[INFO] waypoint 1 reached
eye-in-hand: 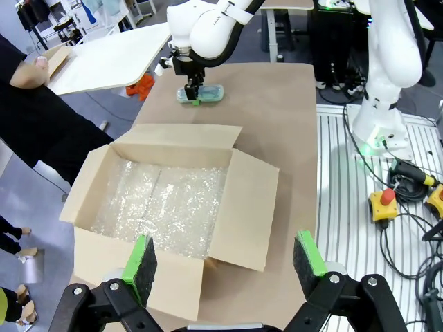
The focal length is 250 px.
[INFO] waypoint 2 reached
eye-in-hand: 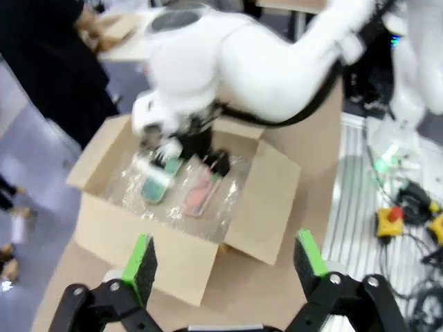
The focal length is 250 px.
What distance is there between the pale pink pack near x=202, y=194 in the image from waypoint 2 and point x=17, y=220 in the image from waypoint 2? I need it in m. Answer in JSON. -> {"value_m": 1.992}
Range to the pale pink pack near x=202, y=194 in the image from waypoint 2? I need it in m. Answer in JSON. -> {"value_m": 0.598}
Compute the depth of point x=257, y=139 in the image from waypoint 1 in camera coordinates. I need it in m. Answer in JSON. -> {"value_m": 0.688}
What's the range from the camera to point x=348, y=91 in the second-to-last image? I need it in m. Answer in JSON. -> {"value_m": 1.849}
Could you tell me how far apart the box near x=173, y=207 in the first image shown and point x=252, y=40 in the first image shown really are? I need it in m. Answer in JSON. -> {"value_m": 2.583}
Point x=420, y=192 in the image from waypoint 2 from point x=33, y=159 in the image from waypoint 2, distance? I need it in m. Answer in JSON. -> {"value_m": 2.792}
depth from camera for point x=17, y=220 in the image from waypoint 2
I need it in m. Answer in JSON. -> {"value_m": 1.593}
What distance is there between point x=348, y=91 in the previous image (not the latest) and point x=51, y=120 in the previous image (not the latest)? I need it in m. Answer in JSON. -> {"value_m": 2.058}
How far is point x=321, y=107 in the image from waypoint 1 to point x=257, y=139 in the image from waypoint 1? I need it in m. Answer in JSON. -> {"value_m": 0.389}
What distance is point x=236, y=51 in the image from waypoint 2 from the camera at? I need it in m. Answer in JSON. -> {"value_m": 0.269}
